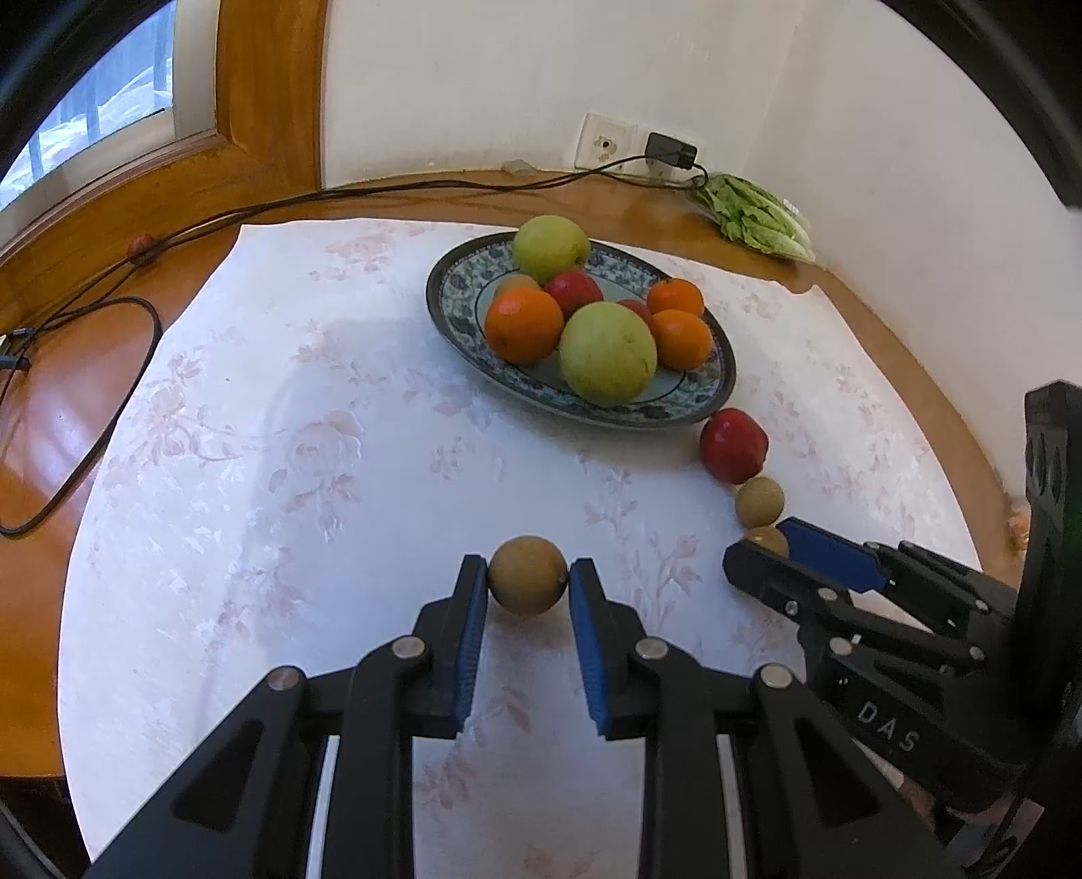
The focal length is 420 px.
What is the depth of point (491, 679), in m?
0.117
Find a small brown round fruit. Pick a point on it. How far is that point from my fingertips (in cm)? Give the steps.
Where the fingertips would meet: pixel (526, 570), depth ≈ 13.1 cm
Small brown round fruit: pixel (528, 575), depth ≈ 11.3 cm
Forward = object depth - fingertip depth = 11.3 - 13.1 = -1.8 cm
Right of the fingertips ≈ 0.1 cm
Down from the fingertips ≈ -0.3 cm
Distance = sqrt(forward^2 + right^2 + down^2) = sqrt((-1.8)^2 + 0.1^2 + (-0.3)^2) = 1.8 cm
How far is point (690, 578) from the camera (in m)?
0.150
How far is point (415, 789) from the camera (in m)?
0.091
